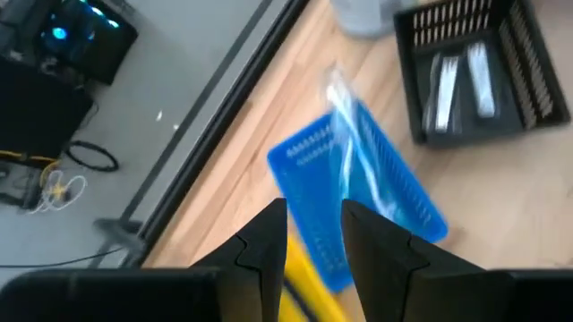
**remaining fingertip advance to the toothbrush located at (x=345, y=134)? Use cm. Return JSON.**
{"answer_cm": 17.1}

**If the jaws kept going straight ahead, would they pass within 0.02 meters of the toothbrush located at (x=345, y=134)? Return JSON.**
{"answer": false}

